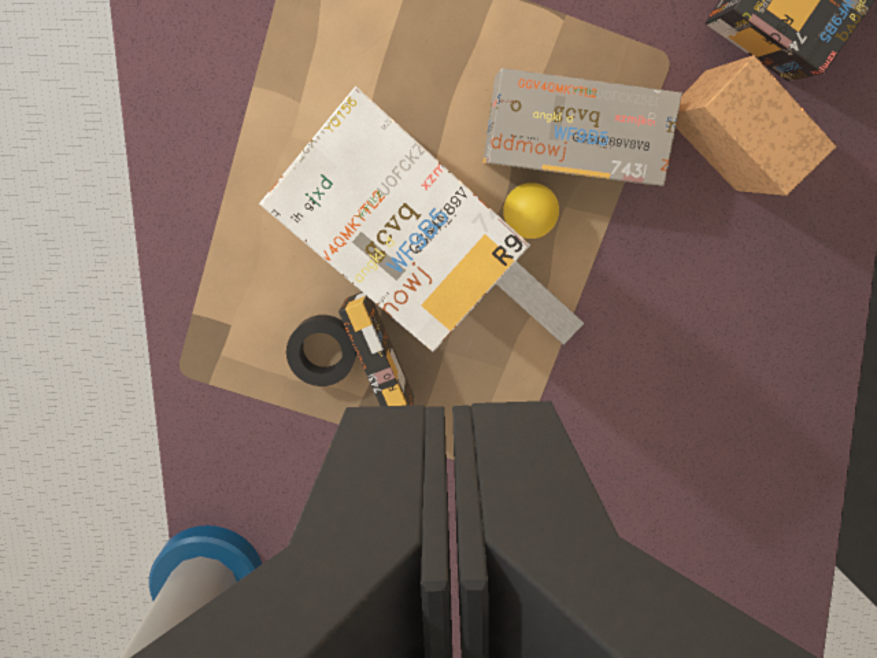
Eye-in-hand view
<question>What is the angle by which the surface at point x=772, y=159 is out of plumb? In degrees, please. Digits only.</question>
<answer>90</answer>
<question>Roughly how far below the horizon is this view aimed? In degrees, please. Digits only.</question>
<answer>77</answer>
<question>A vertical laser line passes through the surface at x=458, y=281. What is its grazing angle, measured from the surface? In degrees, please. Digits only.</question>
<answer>90</answer>
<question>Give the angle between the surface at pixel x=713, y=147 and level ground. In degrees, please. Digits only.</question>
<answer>90</answer>
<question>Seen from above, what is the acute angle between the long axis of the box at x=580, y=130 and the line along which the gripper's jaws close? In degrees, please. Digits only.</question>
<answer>9</answer>
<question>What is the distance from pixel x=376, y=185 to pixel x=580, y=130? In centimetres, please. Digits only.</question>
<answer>19.6</answer>
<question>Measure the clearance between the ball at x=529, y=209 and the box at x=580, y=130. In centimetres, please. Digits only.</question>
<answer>0.9</answer>
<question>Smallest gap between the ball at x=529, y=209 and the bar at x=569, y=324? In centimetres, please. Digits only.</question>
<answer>1.9</answer>
